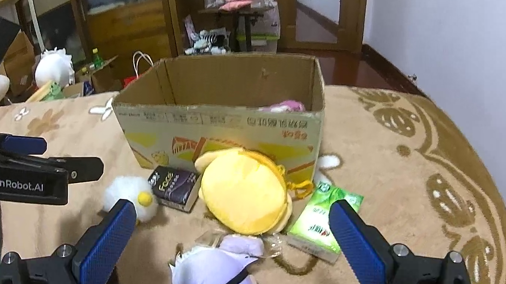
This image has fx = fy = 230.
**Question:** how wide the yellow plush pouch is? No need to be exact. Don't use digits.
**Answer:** Eight centimetres.

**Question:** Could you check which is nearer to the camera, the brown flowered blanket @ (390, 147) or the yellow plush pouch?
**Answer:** The yellow plush pouch.

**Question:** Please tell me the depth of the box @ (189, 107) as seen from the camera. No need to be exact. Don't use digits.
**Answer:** Twenty-two centimetres.

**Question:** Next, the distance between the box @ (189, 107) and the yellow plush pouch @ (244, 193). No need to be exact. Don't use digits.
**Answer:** Ten centimetres.

